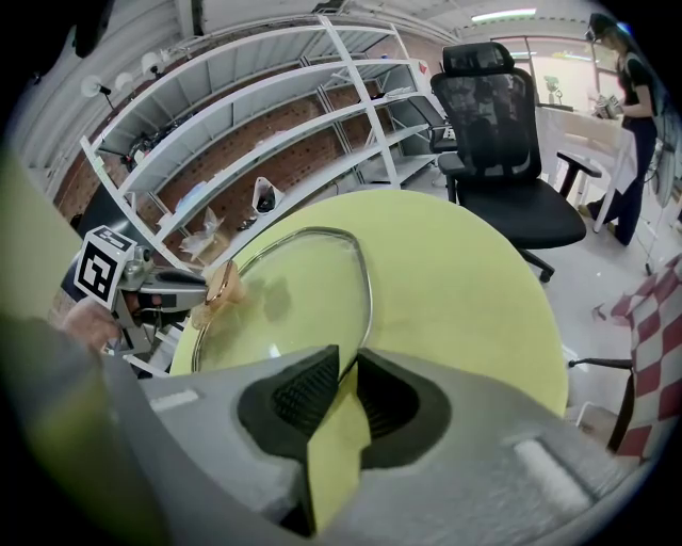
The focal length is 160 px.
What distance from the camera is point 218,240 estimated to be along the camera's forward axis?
0.97 meters

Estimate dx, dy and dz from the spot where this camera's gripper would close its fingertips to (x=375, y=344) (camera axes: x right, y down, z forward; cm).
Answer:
(3.0, 0.7, 0.7)

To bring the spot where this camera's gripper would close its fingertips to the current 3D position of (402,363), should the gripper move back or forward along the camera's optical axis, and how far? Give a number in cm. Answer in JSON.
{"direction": "back", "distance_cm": 3.1}

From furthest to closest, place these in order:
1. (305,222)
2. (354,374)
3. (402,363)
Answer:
(305,222) > (354,374) > (402,363)

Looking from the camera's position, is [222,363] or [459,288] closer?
[459,288]

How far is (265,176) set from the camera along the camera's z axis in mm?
1468

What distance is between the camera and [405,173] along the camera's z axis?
5.734ft

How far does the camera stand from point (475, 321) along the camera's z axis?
0.09 m

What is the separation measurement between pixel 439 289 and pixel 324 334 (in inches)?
4.20

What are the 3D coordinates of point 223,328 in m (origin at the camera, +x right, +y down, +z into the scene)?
(-0.195, 0.100, 0.210)

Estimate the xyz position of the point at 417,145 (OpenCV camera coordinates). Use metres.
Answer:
(1.080, -1.822, 1.971)

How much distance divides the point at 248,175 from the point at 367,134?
161.6cm

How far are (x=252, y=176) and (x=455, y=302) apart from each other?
190.5 centimetres

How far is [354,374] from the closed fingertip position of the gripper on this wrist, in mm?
36

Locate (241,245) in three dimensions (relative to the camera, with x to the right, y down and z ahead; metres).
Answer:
(-0.764, -0.150, 1.052)

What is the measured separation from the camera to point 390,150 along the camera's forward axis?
214.4 cm

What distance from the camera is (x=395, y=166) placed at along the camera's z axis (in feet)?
6.51

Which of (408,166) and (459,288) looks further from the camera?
(408,166)

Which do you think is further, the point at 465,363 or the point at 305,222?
the point at 305,222

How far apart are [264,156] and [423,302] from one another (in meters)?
1.86

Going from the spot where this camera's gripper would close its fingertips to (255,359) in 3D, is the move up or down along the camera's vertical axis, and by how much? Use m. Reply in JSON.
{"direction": "down", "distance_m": 0.053}

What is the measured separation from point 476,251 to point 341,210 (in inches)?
9.16

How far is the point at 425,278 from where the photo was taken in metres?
0.13

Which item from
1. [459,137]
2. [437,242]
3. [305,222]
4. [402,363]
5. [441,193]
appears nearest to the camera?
[402,363]

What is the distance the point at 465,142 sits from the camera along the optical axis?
56.0 cm

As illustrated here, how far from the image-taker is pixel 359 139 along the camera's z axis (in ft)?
5.92

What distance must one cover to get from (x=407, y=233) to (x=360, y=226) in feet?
0.24
